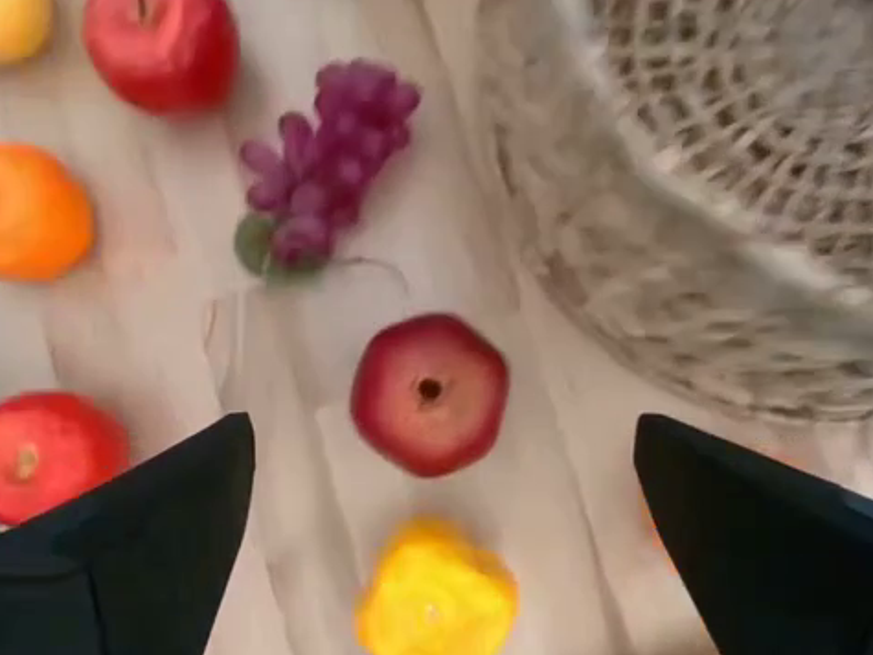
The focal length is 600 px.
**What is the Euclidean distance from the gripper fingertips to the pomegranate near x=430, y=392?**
Roughly 6.5 inches

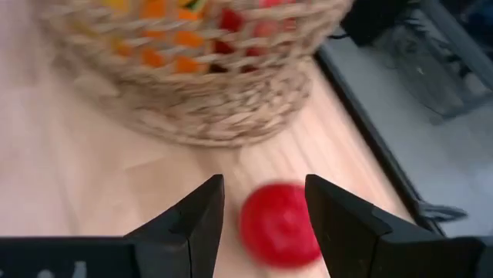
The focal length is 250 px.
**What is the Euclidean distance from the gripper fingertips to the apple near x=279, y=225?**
Roughly 4.0 inches

